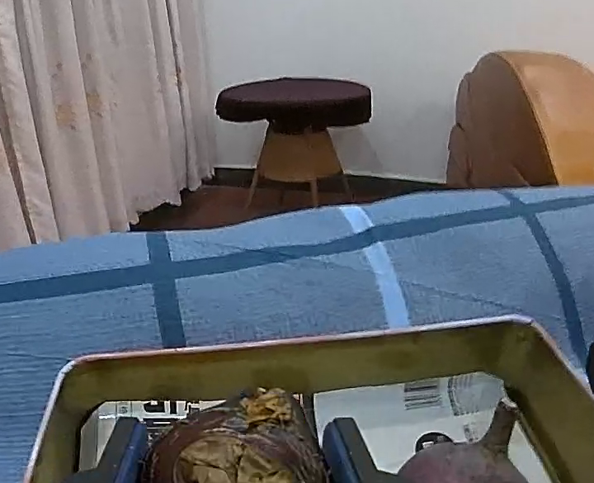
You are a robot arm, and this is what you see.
Prompt: Tell me if point [75, 166] is beyond 200 centimeters from the camera. (Y/N)
Response: N.

Prompt: Is point [338, 296] further away from the camera than the rectangular metal tray seen at [308, 348]? (Y/N)
Response: Y.

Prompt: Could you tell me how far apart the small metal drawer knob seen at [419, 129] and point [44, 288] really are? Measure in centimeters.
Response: Not in frame.

Prompt: What's the camera depth reading for point [158, 201]? Measure in centimeters.
Response: 215.8 centimeters.

